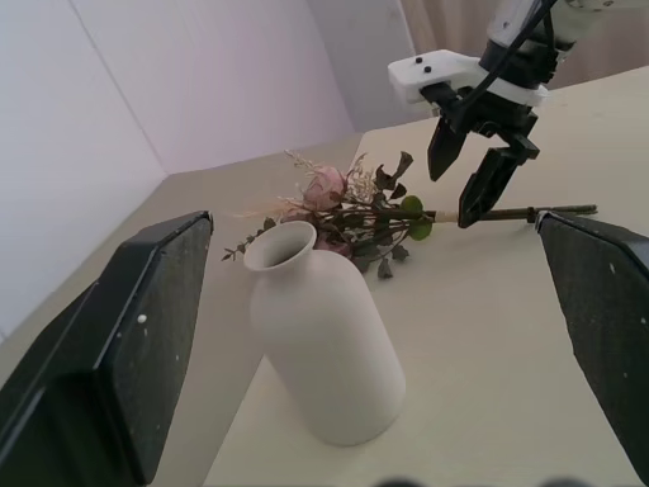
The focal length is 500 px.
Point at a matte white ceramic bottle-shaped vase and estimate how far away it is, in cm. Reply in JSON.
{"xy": [317, 322], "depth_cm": 31.9}
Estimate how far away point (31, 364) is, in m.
0.060
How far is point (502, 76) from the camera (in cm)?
37.8
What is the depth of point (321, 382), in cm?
33.0
